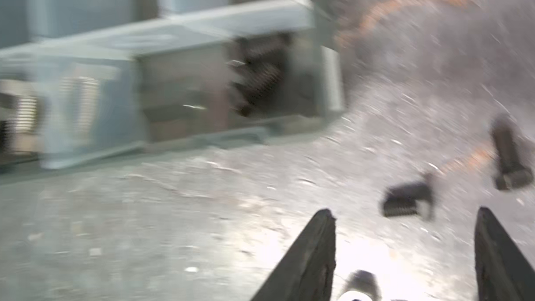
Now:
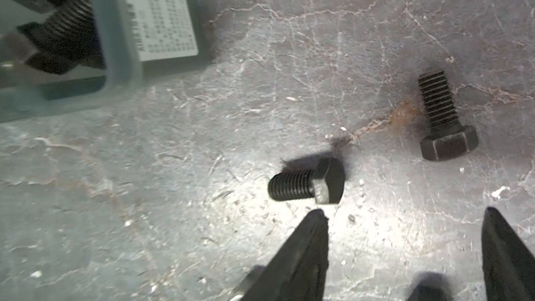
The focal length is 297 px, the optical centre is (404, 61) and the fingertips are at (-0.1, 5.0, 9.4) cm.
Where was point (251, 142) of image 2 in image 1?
[365, 173]
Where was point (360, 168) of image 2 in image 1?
[444, 196]
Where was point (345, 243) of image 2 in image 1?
[431, 255]
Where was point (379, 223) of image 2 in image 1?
[458, 240]
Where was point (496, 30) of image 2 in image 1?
out of view
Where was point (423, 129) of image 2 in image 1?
[491, 168]
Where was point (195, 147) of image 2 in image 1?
[323, 174]
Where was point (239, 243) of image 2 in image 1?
[349, 252]
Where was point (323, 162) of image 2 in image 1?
[418, 190]
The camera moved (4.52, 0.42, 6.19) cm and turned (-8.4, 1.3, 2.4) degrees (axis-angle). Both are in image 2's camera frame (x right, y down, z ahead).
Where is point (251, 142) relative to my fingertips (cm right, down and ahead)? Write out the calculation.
In image 1: (365, 173)
Lens distortion: small
With the camera's turn undone = (365, 173) rotated by (8.4, -1.3, -2.4) degrees = (364, 127)
Parallax in x = 364 − 251 = 113 px
Pixels from centre = 364 − 404 = -40 px
Depth = (focal length × move right − pixels from centre × move ahead) / parallax = (297 × 4.52 − (-40) × 6.19) / 113 = (1342.44 − (-247.6)) / 113 = 1590.04 / 113 = 14.1 cm
Right of the camera ≈ -7.3 cm
Down from the camera ≈ 3.6 cm
From the fingertips = (right, down, depth) − fingertips = (-7.3, 3.6, 14.1) − (-0.1, 5.0, 9.4) = (-7.2, -1.4, 4.7) cm
Would closing now pinch that exact spot? no
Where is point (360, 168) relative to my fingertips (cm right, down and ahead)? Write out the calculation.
In image 1: (444, 196)
Lens distortion: small
With the camera's turn undone = (444, 196) rotated by (8.4, -1.3, -2.4) degrees = (440, 145)
Parallax in x = 440 − 360 = 80 px
Pixels from centre = 440 − 404 = 36 px
Depth = (focal length × move right − pixels from centre × move ahead) / parallax = (297 × 4.52 − 36 × 6.19) / 80 = (1342.44 − 222.84) / 80 = 1119.6 / 80 = 14.0 cm
Right of the camera ≈ -2.1 cm
Down from the camera ≈ 4.7 cm
From the fingertips = (right, down, depth) − fingertips = (-2.1, 4.7, 14.0) − (-0.1, 5.0, 9.4) = (-2.0, -0.3, 4.6) cm
Would closing now pinch that exact spot? no
